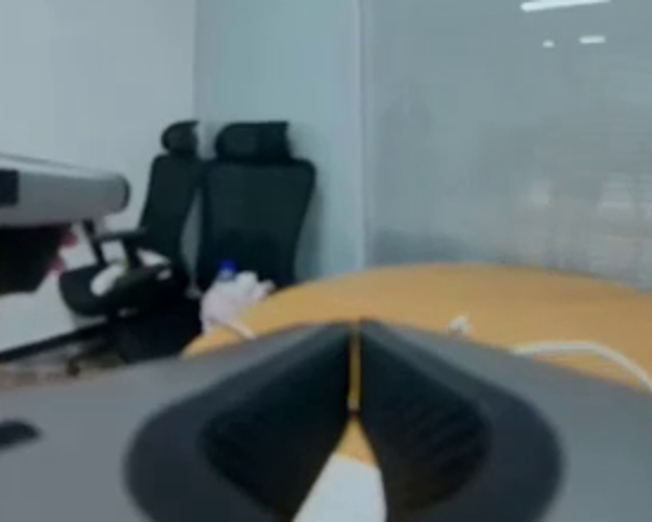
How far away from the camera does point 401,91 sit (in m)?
0.972

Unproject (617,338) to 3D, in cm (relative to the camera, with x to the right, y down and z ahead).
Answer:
(50.5, 17.0, 54.2)

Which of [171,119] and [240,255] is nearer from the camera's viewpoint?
[240,255]

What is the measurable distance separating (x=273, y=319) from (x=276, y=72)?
1.034 meters

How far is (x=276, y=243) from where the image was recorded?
1.305 m

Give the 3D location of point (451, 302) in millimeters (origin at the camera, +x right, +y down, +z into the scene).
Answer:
(264, 96, 756)

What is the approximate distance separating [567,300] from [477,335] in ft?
0.879

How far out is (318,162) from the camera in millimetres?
1284

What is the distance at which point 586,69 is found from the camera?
0.632m

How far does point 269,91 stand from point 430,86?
0.727m

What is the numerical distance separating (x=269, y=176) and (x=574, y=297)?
1.049 m

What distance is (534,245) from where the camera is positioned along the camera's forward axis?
0.873 metres

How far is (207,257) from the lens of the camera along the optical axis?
1407 millimetres

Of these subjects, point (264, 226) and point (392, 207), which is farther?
point (264, 226)

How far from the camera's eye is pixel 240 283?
1292 mm

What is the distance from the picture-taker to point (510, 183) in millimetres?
859
